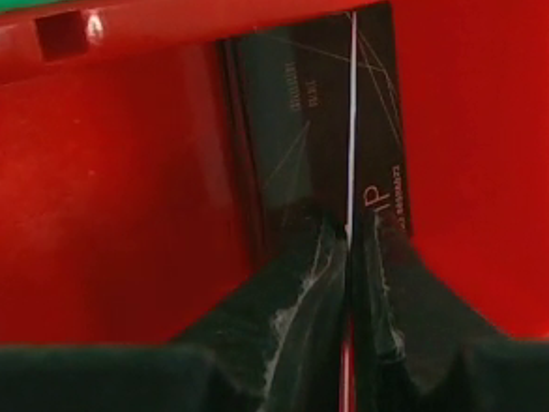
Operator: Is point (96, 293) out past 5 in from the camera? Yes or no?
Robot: yes
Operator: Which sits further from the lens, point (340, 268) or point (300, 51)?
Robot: point (300, 51)
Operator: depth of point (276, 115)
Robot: approximately 8.4 in
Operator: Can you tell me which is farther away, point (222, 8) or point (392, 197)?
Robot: point (392, 197)
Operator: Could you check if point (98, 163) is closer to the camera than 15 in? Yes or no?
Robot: yes
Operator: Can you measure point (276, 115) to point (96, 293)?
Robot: approximately 2.7 in
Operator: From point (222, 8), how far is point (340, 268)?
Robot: approximately 1.9 in
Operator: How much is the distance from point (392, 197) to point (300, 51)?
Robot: approximately 2.4 in
